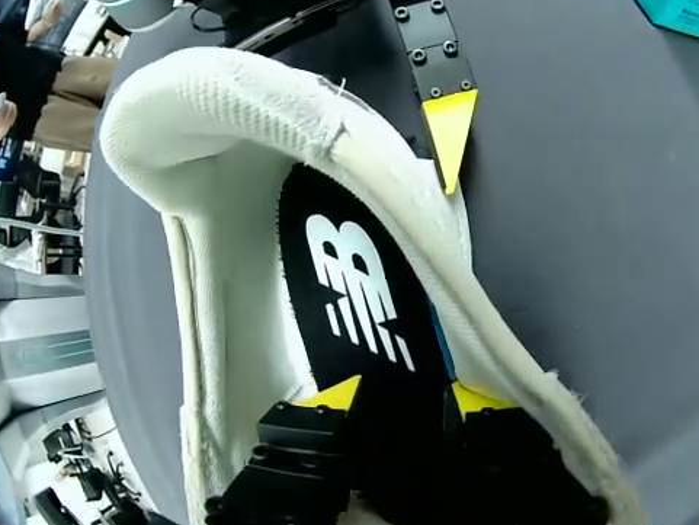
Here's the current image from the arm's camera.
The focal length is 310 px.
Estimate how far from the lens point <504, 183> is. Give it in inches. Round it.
~5 in

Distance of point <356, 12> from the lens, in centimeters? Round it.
~15 cm

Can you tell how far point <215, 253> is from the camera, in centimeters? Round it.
~8 cm

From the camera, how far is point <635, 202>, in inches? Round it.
~4 in

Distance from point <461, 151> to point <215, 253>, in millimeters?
~87 mm

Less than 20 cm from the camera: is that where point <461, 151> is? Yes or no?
yes

